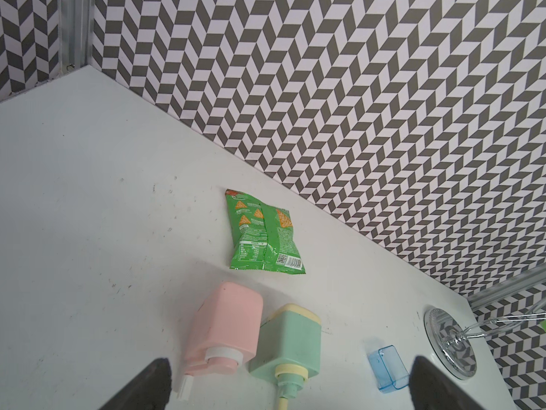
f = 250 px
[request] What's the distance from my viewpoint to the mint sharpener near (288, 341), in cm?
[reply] Around 26.2 centimeters
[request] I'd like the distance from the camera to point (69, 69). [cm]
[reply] Around 47.2 centimeters
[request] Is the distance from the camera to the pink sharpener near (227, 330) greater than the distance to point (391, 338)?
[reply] No
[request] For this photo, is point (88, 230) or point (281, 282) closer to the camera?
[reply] Point (88, 230)
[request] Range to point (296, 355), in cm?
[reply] Around 25.6 centimeters
